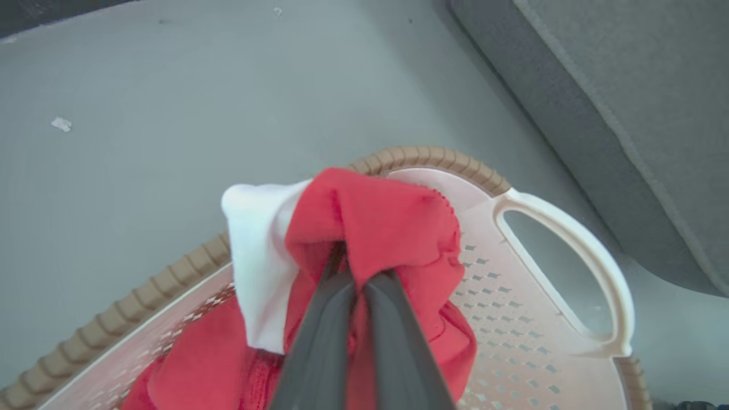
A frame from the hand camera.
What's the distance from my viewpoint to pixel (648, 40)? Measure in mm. 204 mm
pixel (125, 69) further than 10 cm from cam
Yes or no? yes
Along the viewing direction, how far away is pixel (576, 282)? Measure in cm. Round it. 36 cm
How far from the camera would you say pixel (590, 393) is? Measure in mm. 145 mm
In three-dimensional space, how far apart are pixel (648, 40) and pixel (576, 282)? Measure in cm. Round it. 29 cm
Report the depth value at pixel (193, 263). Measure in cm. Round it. 11 cm
